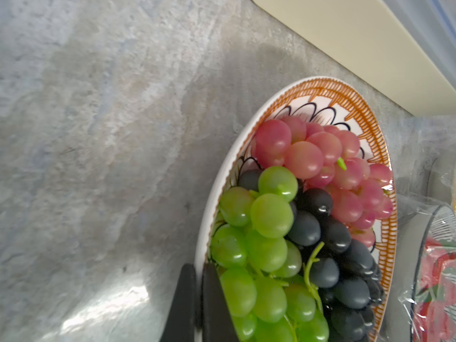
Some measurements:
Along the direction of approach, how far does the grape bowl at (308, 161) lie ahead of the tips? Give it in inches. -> 1.4 in
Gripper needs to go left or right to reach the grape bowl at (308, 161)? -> right
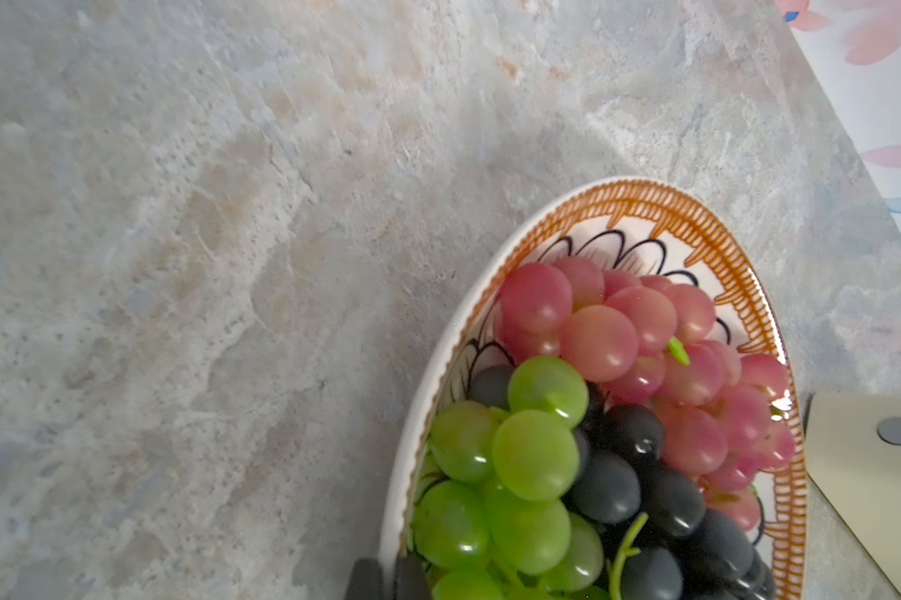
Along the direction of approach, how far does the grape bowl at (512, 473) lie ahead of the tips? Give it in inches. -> 0.6 in
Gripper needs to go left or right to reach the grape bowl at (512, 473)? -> right
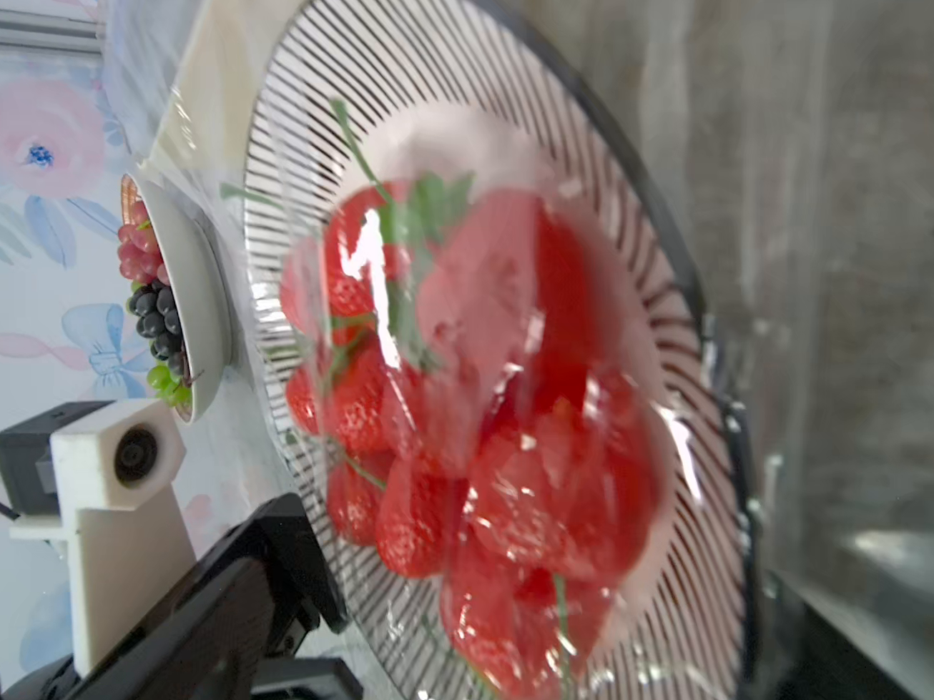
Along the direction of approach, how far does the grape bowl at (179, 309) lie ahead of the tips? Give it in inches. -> 9.2 in
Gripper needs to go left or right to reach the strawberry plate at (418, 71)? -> left
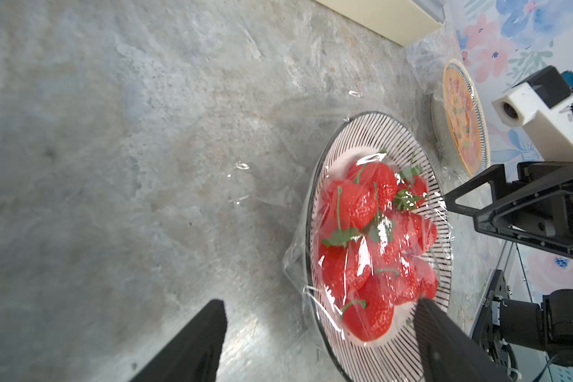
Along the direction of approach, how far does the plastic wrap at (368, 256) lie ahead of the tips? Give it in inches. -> 2.8 in
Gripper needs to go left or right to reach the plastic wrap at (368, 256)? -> right
